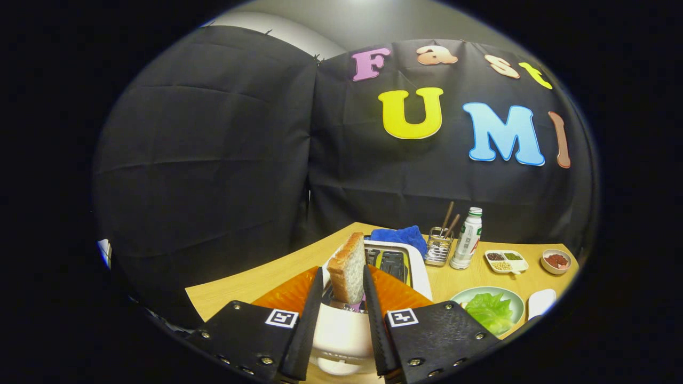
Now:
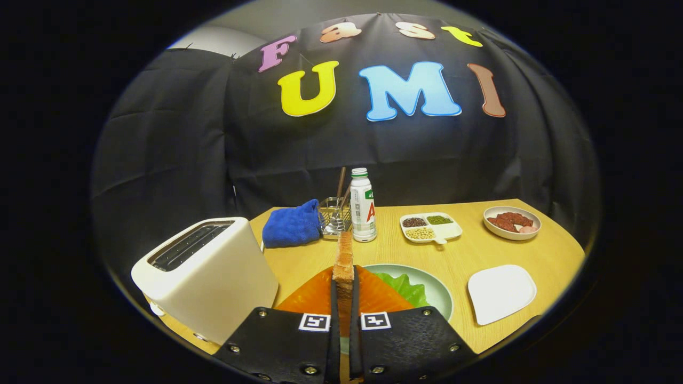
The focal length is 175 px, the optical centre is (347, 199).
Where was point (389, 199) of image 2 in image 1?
hidden
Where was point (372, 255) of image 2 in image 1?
[468, 280]
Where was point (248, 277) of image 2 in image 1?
hidden
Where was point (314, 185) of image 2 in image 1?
[407, 210]
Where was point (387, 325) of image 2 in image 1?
on the gripper
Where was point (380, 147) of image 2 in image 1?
[476, 186]
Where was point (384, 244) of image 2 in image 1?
[474, 272]
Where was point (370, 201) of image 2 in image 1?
[478, 237]
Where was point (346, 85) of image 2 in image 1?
[451, 117]
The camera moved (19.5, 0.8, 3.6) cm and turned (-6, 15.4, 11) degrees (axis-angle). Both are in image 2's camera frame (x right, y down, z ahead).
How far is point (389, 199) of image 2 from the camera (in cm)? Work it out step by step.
Match in image 1: hidden, so can't triangulate
Depth: about 66.0 cm
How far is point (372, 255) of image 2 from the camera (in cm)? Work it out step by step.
Match in image 1: (468, 280)
Lens distortion: too large to triangulate
Depth: about 37.8 cm
